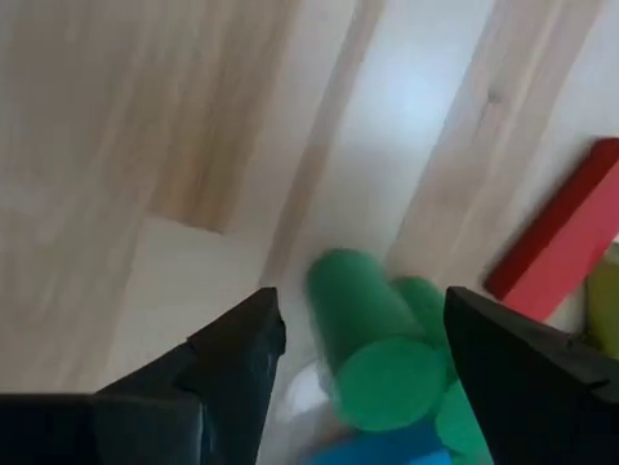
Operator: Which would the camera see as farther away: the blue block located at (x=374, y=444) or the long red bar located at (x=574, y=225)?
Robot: That's the blue block.
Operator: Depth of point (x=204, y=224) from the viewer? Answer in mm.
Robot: About 145 millimetres from the camera.
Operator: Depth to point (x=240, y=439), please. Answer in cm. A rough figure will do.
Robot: 7 centimetres from the camera.
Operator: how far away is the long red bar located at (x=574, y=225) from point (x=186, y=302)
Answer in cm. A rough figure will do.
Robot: That's roughly 14 centimetres.
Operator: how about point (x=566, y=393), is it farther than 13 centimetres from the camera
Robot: no
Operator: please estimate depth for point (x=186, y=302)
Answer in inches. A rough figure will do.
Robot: Roughly 6 inches from the viewpoint.
